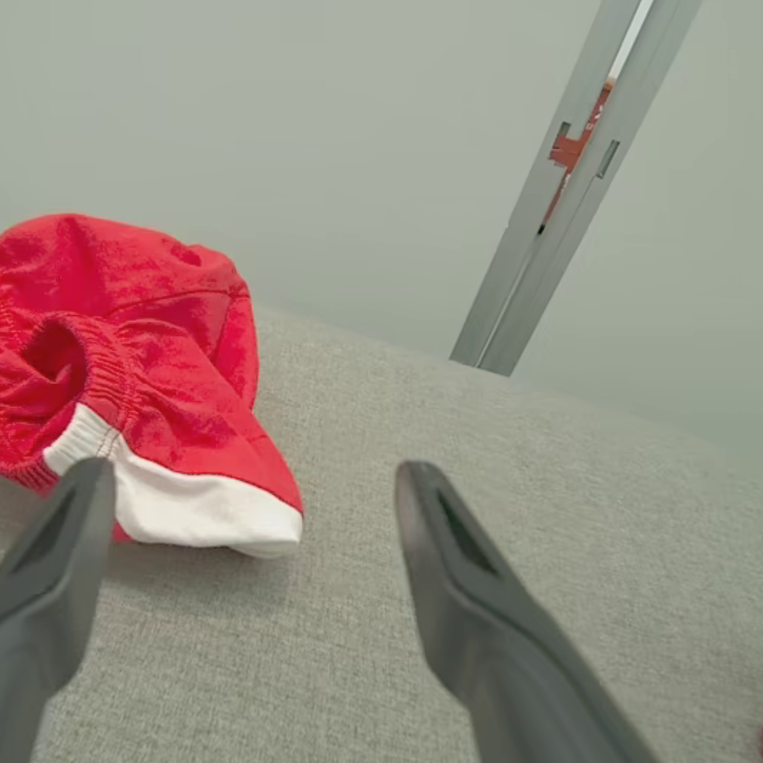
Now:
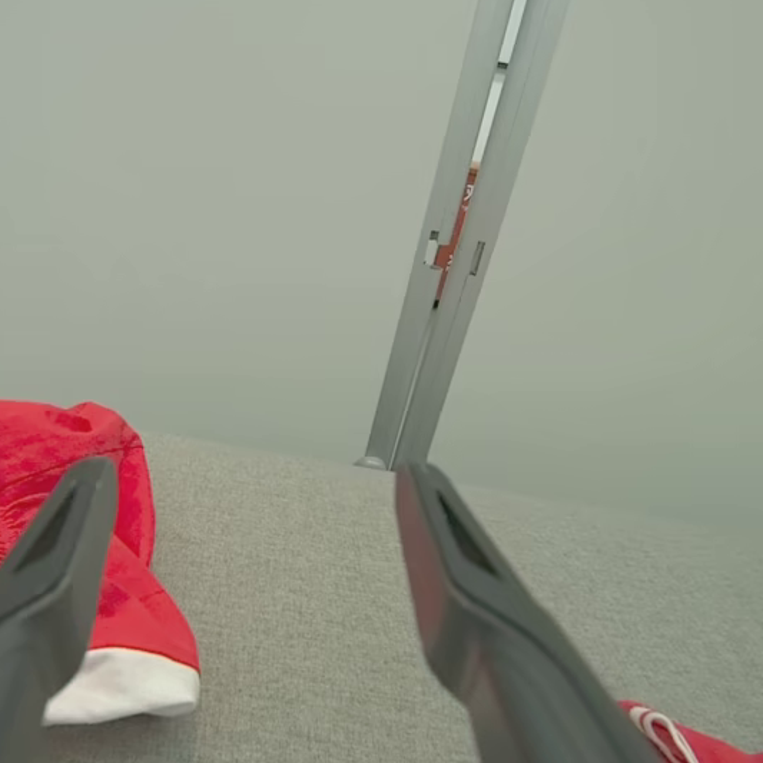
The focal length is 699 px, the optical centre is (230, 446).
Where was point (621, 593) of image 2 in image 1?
[730, 517]
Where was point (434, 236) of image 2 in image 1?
[564, 128]
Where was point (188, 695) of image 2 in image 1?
[292, 534]
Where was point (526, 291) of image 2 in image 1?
[657, 202]
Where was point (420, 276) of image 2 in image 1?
[542, 168]
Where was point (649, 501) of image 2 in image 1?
[742, 448]
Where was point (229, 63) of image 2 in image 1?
out of view
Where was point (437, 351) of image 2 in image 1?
[547, 258]
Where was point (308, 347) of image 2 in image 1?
[409, 238]
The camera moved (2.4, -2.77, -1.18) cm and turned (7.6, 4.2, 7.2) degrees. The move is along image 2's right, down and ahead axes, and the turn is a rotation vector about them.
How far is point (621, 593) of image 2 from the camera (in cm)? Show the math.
Match in image 1: (730, 517)
Lens distortion: too large to triangulate
Estimated depth ≈ 39.1 cm
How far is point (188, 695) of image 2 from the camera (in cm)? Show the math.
Match in image 1: (292, 534)
Lens distortion: small
With the camera's turn undone = (292, 534) rotated by (-7.6, -4.2, -7.2) degrees = (258, 624)
Shift in y = 624 − 695 = -71 px
Pixels from centre = 624 − 446 = 178 px
Depth = (focal length × move down − pixels from centre × move ahead) ÷ shift = (699 × (-2.77) − 178 × (-1.18)) ÷ (-71) = (-1936.23 − (-210.04)) ÷ (-71) = -1726.19 ÷ (-71) = 24.3 cm
